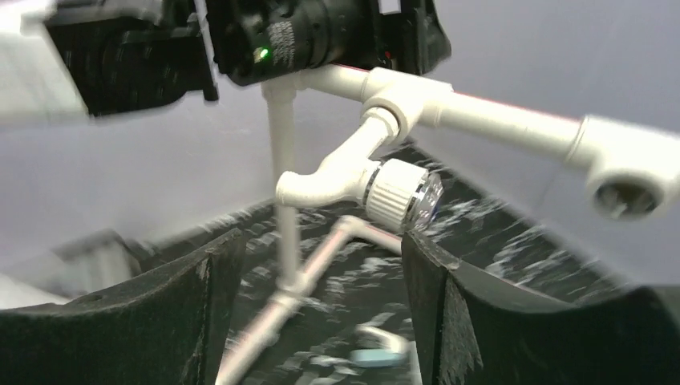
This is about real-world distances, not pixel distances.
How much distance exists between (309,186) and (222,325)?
8.8 cm

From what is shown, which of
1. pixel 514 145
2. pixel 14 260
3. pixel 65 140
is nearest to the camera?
pixel 514 145

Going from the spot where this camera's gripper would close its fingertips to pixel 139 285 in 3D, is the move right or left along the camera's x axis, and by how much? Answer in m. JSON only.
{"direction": "left", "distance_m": 0.042}

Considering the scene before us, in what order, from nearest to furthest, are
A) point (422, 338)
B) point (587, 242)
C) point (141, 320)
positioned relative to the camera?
point (141, 320) < point (422, 338) < point (587, 242)

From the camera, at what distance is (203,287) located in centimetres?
10.3

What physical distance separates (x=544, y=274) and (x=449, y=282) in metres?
0.627

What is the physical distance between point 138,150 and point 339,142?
438mm

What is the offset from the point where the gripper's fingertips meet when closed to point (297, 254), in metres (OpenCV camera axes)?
(-0.052, 0.062, 0.325)

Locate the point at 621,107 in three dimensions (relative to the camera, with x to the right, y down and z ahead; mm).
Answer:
(443, -139, 541)

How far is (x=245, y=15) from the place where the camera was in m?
0.211

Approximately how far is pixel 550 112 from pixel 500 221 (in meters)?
0.228

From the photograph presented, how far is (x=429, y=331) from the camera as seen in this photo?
10.8cm

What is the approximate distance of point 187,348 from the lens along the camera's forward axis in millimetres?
92

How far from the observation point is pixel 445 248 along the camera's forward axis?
2.142 feet

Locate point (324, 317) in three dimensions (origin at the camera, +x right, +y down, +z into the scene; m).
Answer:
(-0.025, 0.188, 0.539)

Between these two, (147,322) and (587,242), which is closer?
(147,322)

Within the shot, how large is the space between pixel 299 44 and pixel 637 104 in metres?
0.560

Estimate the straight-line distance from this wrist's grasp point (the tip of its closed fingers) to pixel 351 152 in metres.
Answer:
0.074

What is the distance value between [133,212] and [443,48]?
597mm

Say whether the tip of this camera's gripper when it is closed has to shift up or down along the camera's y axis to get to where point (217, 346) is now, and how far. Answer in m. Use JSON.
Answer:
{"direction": "down", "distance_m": 0.033}

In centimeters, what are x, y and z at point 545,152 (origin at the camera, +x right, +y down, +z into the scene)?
(13.2, -2.8, 22.2)

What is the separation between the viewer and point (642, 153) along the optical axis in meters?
0.185

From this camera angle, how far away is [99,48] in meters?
0.184

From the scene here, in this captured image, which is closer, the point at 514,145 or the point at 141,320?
the point at 141,320

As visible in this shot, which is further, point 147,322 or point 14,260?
point 14,260

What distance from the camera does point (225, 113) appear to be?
0.639m

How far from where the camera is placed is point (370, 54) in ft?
0.913
